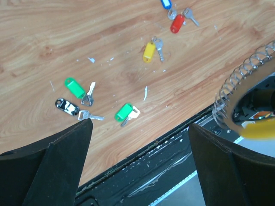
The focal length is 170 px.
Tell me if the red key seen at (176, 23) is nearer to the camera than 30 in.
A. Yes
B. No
A
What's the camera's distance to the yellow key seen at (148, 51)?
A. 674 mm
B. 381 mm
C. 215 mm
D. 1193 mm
B
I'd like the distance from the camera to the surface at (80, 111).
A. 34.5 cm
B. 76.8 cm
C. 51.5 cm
A
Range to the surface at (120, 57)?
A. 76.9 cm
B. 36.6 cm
B
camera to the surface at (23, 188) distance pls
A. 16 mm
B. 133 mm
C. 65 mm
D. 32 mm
C
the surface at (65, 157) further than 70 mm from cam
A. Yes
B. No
A
